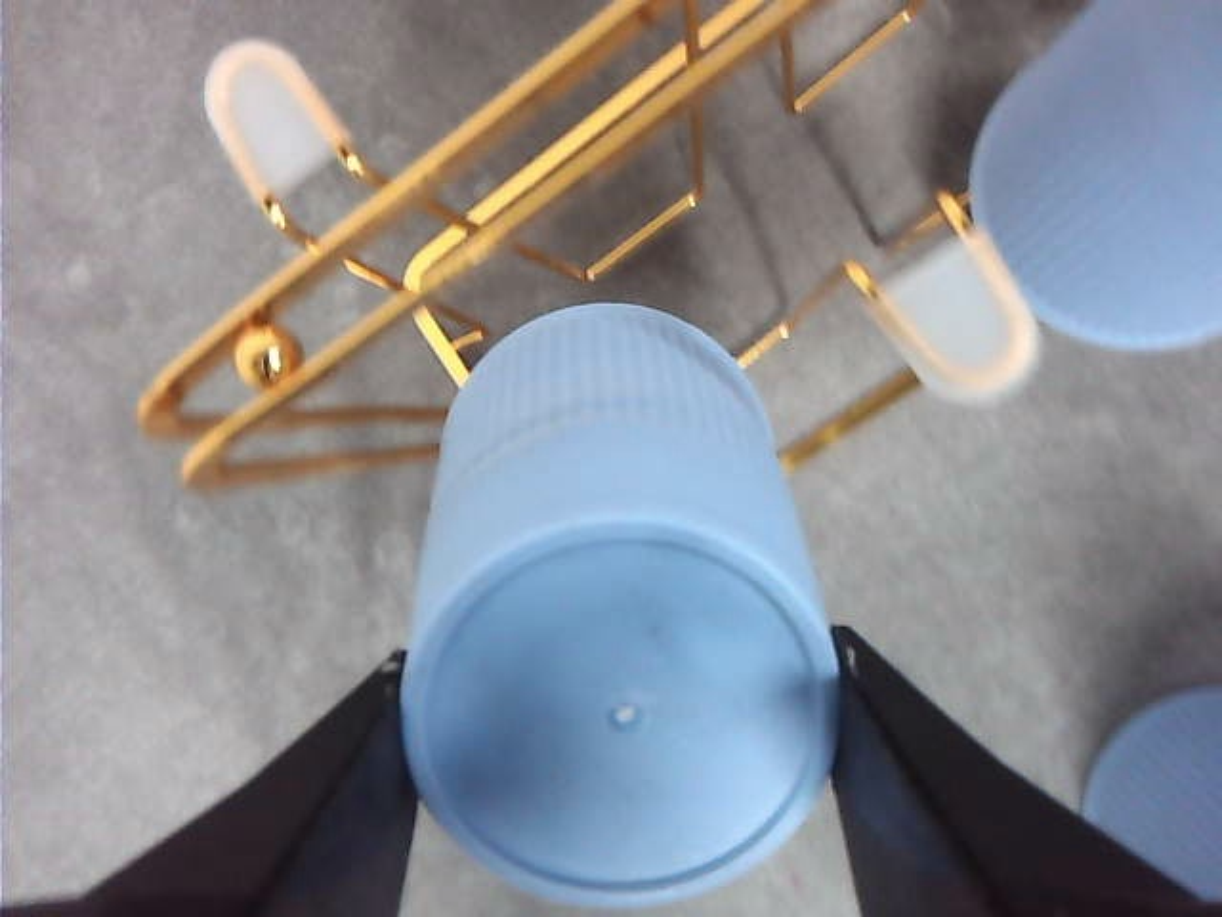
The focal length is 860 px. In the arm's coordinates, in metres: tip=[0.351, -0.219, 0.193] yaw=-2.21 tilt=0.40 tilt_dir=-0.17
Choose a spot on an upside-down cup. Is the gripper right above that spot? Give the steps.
Upside-down cup: pixel (621, 698)
Spot straight below the gripper: (632, 667)
Offset right in the image ≈ 0.002 m
Offset up in the image ≈ 0.000 m
Image right, in the arm's axes = (cos(yaw), sin(yaw)) = (cos(-2.21), sin(-2.21)) = (-0.597, -0.803)
Image up, in the arm's axes = (-sin(yaw), cos(yaw)) = (0.803, -0.597)
Move = offset right × image right + offset up × image up = 0.002 × (-0.597, -0.803) + 0.000 × (0.803, -0.597) = (-0.001, -0.002) m
Target = tip + move = (0.351, -0.219) + (-0.001, -0.002) = (0.350, -0.221) m
Distance to move = √((-0.001)² + (-0.002)²) = 0.002 m
Lined up (within 0.02 m)? 0.002 < 0.02, so yes
